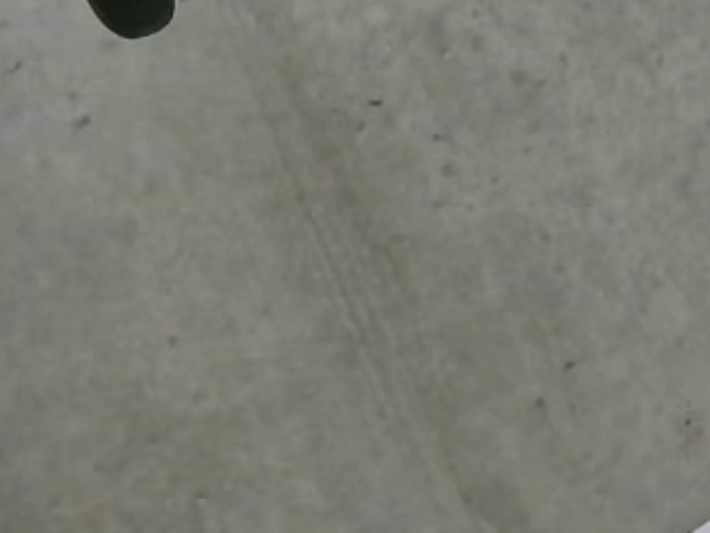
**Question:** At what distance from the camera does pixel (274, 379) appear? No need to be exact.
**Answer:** Roughly 674 mm

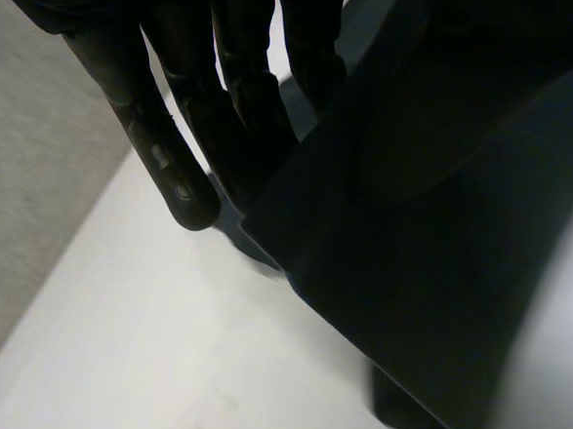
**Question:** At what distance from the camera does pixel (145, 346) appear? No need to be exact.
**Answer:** Roughly 400 mm

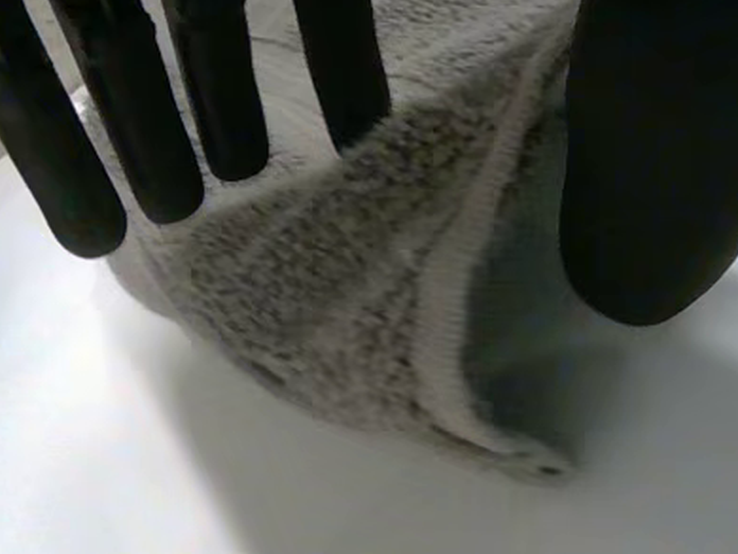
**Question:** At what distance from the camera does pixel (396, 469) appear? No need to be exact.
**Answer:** Roughly 124 mm

